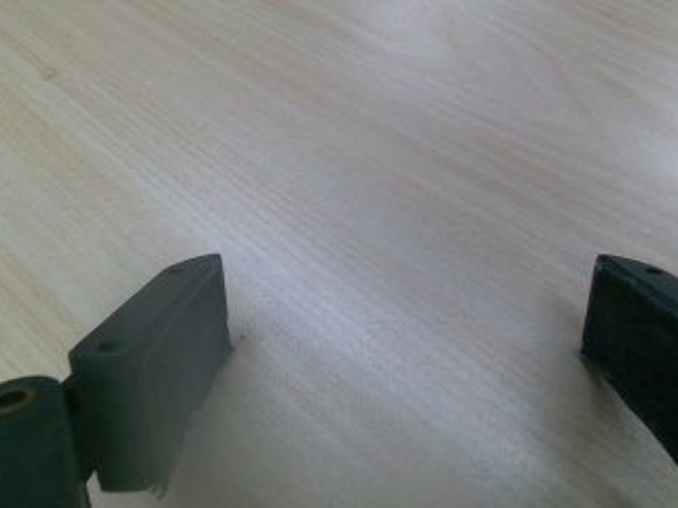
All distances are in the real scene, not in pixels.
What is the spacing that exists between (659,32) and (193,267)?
16.9 cm

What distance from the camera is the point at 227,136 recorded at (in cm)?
13.6

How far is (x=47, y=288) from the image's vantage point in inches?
4.57

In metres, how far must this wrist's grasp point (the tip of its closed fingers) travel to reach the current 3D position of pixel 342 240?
0.019

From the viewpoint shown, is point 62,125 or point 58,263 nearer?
point 58,263

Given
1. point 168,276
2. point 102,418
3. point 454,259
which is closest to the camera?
point 102,418

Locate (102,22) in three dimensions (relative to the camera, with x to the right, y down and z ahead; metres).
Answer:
(-0.083, -0.081, 0.165)

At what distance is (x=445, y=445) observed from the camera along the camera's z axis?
0.093 metres

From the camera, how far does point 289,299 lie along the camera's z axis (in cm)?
11.1

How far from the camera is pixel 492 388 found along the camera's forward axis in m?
0.098

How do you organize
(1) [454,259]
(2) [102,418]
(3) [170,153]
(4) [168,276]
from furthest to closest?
(3) [170,153] > (1) [454,259] > (4) [168,276] > (2) [102,418]

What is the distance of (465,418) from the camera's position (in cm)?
9.5

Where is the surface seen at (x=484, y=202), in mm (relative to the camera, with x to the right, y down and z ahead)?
(39, -14, 121)

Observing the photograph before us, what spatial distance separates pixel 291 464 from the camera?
0.307ft

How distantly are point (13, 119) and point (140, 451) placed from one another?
4.98 inches

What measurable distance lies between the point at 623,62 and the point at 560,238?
74mm

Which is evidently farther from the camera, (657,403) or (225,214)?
(225,214)

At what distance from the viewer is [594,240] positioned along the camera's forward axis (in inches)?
4.47

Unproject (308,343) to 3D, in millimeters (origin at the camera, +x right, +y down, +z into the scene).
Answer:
(-7, 20, 105)

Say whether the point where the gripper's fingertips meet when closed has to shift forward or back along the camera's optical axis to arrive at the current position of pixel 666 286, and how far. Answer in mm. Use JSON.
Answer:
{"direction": "back", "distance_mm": 40}

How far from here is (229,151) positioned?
0.134m

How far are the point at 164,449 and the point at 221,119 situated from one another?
9.9cm

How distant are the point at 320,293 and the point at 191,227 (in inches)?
1.55

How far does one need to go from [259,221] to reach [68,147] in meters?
0.064

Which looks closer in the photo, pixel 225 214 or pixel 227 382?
pixel 227 382

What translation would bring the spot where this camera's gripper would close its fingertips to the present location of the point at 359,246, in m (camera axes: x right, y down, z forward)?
(-0.010, -0.008, 0.005)

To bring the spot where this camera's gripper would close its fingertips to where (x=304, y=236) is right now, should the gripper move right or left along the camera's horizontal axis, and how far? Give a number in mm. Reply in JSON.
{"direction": "left", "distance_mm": 24}
